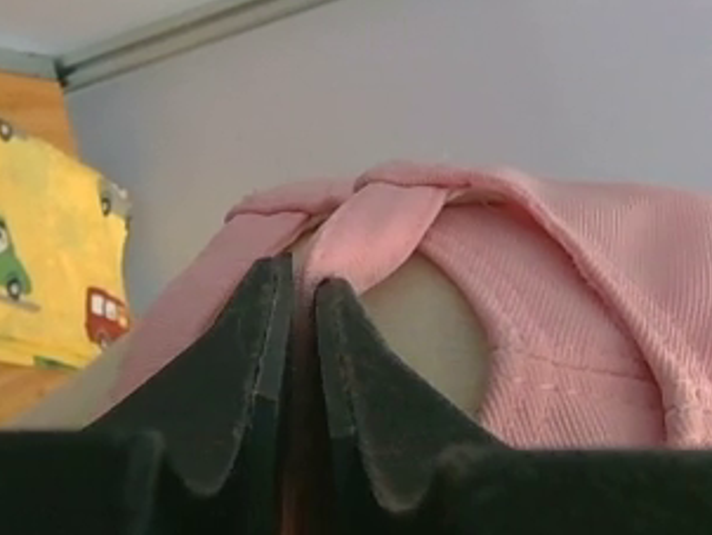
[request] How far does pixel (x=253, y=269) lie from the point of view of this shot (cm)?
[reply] 14.2 cm.
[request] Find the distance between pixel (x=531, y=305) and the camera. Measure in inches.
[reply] Pixel (x=531, y=305) sits about 6.4 in away.
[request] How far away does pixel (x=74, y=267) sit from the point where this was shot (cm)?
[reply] Its depth is about 76.4 cm.
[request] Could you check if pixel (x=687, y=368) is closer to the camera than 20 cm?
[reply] Yes
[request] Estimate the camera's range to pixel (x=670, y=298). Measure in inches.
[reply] Depth: 6.5 in.
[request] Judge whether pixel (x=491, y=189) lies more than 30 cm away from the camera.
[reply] No
